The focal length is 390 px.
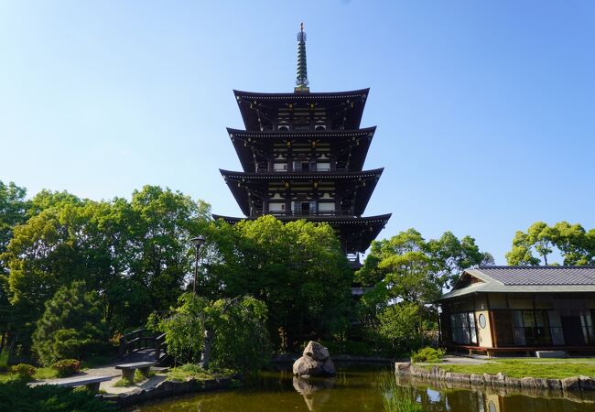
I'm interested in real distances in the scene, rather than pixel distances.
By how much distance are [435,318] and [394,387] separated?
16.7 metres

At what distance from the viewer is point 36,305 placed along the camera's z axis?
1911 centimetres

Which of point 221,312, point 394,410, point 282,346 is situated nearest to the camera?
point 394,410

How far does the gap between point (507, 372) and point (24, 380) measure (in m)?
14.0

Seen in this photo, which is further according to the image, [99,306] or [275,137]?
[275,137]

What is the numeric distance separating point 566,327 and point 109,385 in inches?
804

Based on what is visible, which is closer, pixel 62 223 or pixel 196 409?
pixel 196 409

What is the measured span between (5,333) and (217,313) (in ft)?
59.9

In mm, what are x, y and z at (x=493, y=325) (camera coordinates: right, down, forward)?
(9535, 5801, 18859)

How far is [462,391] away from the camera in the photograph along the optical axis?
12.1 m

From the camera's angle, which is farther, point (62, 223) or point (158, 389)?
point (62, 223)

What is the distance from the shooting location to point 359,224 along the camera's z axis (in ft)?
87.0

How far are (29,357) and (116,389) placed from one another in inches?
442

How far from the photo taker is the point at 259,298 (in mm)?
21547

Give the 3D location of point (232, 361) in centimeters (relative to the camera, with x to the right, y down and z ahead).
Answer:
(-240, 570, 1426)

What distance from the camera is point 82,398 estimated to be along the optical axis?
841 cm

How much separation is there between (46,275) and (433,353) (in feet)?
62.6

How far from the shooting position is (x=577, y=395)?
11.0m

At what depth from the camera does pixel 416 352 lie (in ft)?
66.0

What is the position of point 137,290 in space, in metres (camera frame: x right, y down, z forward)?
(-8.25, 4.37, 20.05)

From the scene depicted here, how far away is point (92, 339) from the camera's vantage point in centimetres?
1678

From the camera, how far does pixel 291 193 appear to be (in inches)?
1118

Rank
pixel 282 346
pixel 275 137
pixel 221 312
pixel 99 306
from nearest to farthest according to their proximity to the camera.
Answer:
pixel 221 312 < pixel 99 306 < pixel 282 346 < pixel 275 137
